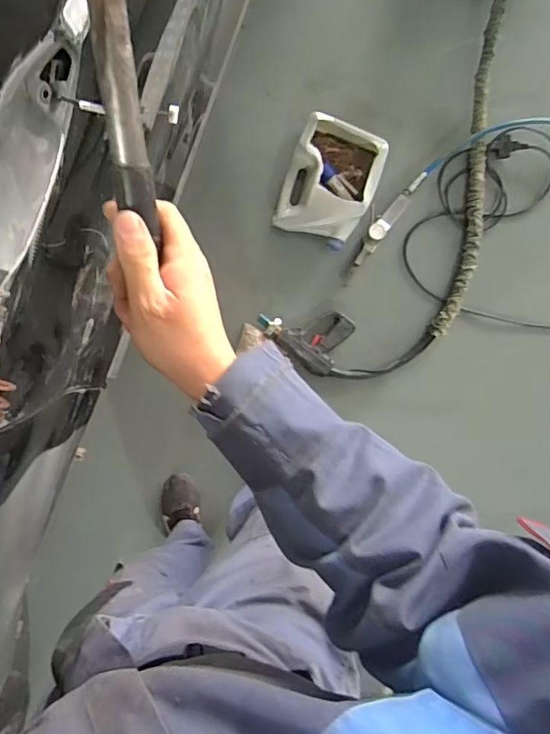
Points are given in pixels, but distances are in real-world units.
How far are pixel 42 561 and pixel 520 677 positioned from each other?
121.6 centimetres

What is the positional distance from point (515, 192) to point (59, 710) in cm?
183.9

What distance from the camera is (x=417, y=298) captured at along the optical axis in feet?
5.15

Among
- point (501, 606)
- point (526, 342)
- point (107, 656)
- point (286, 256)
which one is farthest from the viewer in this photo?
point (526, 342)

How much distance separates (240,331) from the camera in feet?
4.98

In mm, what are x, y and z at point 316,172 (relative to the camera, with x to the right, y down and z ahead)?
(109, -543, 1437)

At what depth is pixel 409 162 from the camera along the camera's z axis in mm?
1584

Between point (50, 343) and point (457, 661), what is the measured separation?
453 mm

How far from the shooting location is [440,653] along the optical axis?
1.008ft

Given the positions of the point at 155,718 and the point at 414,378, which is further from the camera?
the point at 414,378

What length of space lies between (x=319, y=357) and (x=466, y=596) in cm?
120.5

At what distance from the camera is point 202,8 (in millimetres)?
646

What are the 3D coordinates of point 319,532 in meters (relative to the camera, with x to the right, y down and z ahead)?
(0.031, 0.120, 0.383)

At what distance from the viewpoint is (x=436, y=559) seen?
14.50 inches

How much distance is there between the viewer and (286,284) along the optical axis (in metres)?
1.51

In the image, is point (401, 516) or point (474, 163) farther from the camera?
point (474, 163)

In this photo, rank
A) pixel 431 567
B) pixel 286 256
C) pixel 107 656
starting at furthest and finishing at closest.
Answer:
pixel 286 256 > pixel 107 656 > pixel 431 567

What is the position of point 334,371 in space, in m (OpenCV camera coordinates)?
(0.170, 0.009, 1.548)

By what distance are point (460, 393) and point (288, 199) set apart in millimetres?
812

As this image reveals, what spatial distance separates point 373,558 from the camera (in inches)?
14.18

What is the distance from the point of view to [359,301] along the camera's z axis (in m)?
1.53

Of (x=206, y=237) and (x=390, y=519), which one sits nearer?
(x=390, y=519)

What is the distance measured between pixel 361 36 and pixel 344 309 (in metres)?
0.83
